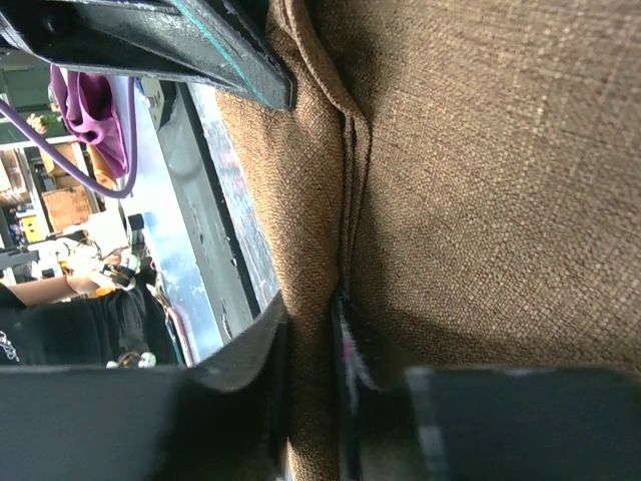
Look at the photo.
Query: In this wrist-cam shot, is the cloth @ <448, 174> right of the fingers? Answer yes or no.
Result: yes
